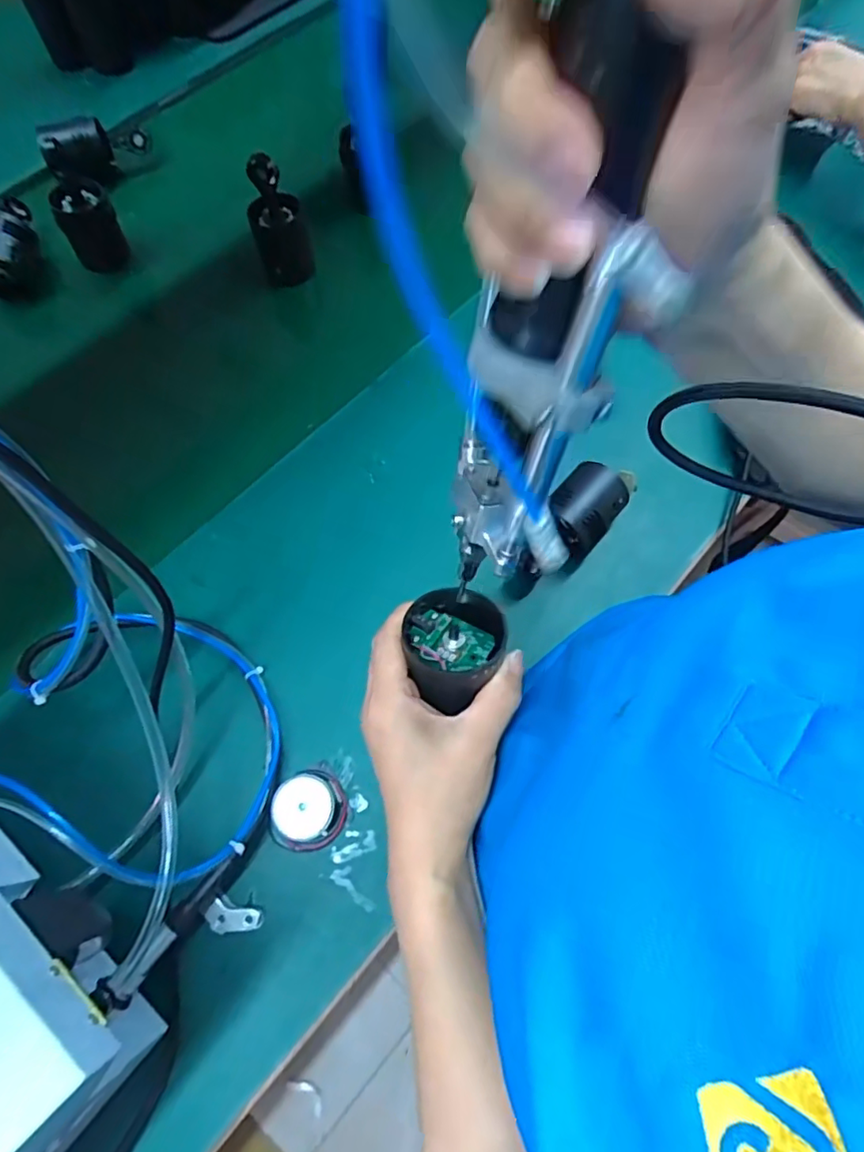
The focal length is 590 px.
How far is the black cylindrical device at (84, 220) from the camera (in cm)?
64.6
